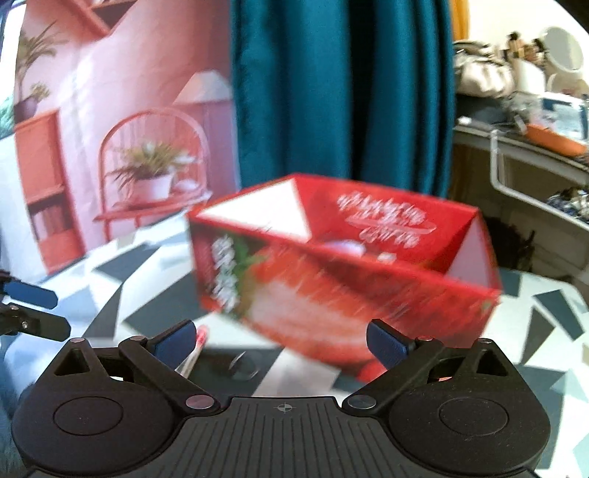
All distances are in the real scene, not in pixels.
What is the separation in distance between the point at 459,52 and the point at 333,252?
605mm

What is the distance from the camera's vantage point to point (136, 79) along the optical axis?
699 millimetres

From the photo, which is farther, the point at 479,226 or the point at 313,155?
the point at 313,155

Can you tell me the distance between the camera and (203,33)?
28.48 inches

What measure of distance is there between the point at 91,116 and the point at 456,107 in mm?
1076

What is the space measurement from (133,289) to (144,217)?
65.5 cm

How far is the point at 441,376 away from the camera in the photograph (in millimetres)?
69

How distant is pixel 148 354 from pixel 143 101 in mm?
985

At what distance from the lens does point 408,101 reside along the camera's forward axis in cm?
39.0

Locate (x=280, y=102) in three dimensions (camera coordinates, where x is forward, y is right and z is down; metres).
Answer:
(0.468, -0.004, -0.296)

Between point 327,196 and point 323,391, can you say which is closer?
point 323,391

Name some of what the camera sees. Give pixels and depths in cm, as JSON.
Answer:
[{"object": "potted plant", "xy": [151, 177], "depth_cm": 88.1}]

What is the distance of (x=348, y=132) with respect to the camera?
0.456 metres

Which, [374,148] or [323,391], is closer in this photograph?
[323,391]

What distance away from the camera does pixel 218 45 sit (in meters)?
0.772

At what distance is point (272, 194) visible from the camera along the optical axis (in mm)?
406

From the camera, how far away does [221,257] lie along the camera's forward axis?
275 millimetres

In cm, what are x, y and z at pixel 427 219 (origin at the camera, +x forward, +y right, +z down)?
(34.5, 20.4, -5.2)
